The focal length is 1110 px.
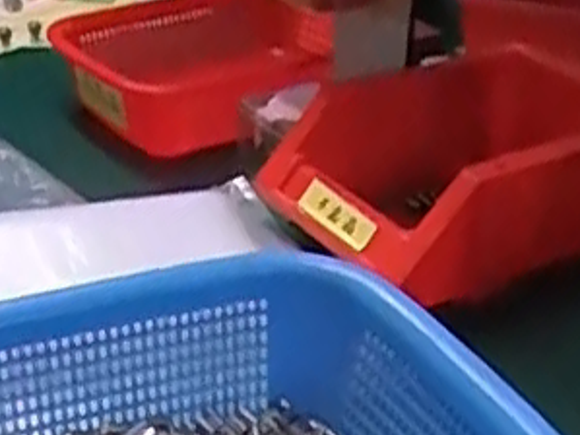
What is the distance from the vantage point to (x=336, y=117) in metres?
0.587

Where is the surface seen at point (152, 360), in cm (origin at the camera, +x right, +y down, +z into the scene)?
(-5.4, 5.6, 43.7)

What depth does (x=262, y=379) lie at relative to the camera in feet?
1.518

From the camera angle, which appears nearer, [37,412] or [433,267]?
[37,412]

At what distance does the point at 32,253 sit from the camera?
0.547 metres

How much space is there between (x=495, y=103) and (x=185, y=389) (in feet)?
0.890

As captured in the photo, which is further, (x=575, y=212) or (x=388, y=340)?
(x=575, y=212)

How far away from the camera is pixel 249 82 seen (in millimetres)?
708

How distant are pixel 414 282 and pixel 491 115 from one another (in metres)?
0.150

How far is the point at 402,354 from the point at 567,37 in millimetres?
381

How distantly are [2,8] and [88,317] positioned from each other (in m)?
0.552

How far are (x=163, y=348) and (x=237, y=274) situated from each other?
41 mm

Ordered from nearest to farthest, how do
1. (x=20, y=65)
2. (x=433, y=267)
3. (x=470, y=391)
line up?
(x=470, y=391), (x=433, y=267), (x=20, y=65)

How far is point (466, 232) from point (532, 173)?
0.041m

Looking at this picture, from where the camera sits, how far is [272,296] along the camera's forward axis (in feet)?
1.467

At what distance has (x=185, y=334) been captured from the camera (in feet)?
1.433

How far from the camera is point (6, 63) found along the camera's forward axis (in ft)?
2.732

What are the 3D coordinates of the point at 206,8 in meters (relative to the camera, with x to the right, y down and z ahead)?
(-0.065, -0.163, 0.864)

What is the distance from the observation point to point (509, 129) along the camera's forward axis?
62.4cm

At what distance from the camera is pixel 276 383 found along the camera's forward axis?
1.518ft

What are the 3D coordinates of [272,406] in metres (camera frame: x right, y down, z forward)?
(-0.007, 0.078, 0.460)

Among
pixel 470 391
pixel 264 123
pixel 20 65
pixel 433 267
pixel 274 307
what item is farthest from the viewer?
pixel 20 65

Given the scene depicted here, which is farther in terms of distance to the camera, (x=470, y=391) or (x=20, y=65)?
(x=20, y=65)
